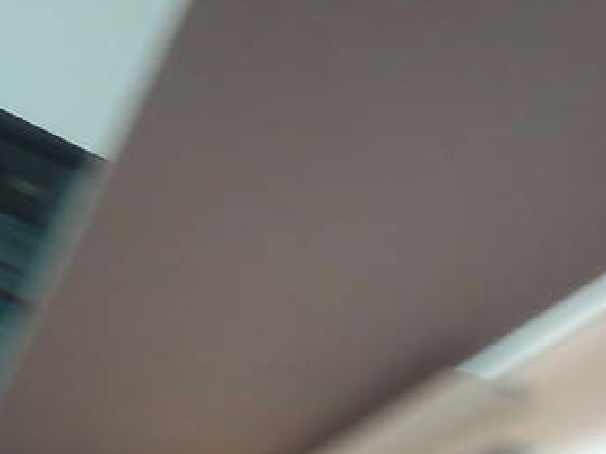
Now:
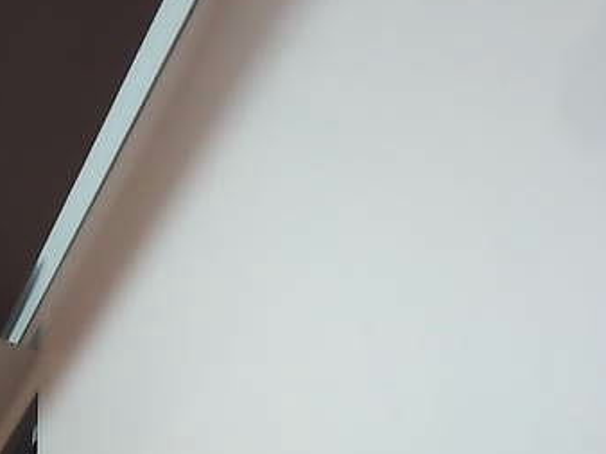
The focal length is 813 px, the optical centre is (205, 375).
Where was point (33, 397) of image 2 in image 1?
[493, 450]
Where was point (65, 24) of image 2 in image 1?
out of view
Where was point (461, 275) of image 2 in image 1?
out of view
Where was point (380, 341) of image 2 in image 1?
out of view
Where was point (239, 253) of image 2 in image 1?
out of view
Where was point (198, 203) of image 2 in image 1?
out of view
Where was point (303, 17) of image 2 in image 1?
out of view
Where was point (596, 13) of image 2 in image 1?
out of view
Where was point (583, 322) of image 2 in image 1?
out of view
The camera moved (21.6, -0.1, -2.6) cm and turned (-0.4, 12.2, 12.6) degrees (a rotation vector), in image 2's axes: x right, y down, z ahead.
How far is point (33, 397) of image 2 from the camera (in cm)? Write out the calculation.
Match in image 1: (493, 450)
Lens distortion: small
Without the rotation = (493, 450) rotated by (0.4, -12.2, -12.6) degrees = (319, 398)
Shift in x = 319 − 33 = 286 px
Pixels from centre = 319 − 205 = 114 px
Depth = (focal length × move right − pixels from centre × move ahead) / shift = (813 × 21.6 − 114 × (-2.6)) / 286 = (17560.8 − (-296.4)) / 286 = 17857.2 / 286 = 62.4 cm
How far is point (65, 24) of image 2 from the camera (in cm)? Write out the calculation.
Match in image 1: out of view, so can't triangulate
Estimated depth ≈ 45.0 cm
